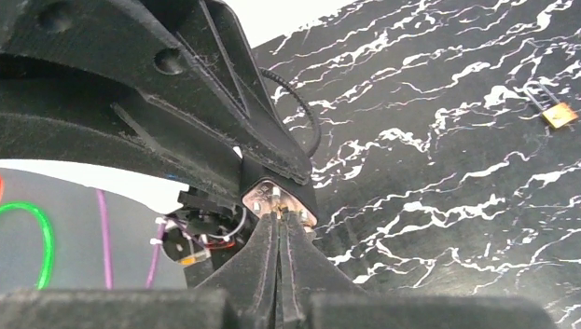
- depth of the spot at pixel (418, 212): 50.5 cm
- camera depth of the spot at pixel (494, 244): 46.9 cm
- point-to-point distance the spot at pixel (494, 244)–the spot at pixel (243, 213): 30.3 cm
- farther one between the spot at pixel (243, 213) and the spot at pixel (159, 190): the spot at pixel (243, 213)
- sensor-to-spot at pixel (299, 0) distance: 68.6 cm
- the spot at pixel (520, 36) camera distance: 56.8 cm
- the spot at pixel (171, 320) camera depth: 3.3 cm
